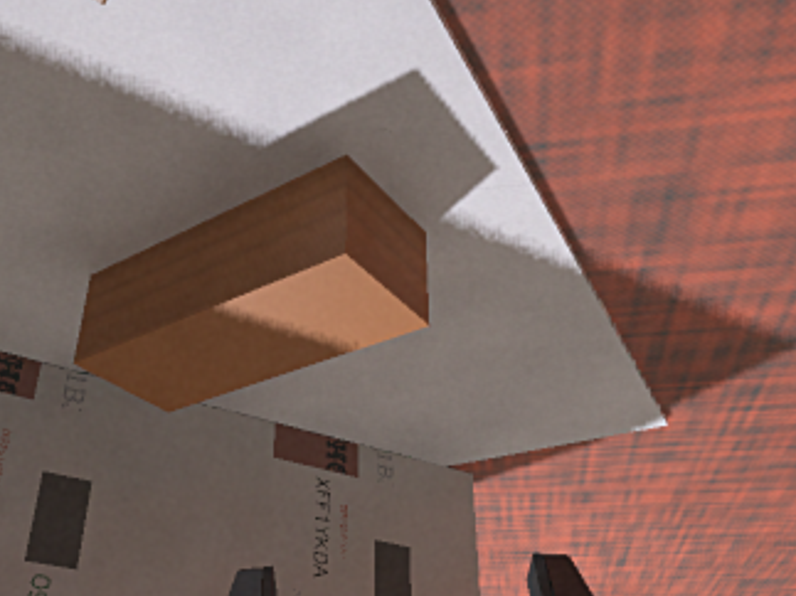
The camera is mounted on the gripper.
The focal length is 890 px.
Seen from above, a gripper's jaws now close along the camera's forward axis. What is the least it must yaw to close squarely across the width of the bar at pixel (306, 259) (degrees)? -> 32°
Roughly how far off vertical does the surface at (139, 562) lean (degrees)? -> 0°
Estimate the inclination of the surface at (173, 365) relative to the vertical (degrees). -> 90°
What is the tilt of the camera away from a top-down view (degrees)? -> 57°
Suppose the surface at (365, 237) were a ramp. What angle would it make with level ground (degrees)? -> 90°
